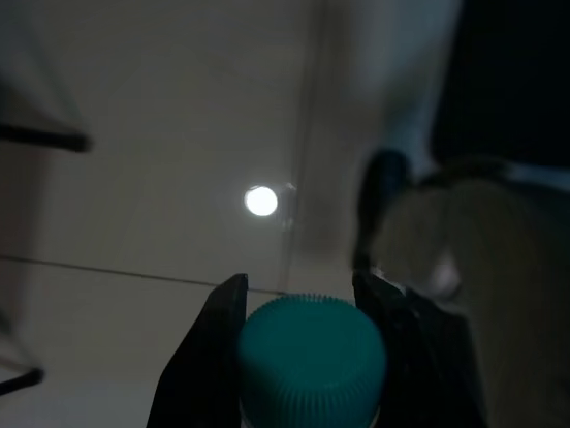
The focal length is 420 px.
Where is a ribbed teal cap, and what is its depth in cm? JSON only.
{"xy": [311, 352], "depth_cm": 7.0}
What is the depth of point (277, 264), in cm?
61.1
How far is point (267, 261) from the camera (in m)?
0.61
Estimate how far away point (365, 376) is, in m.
0.07
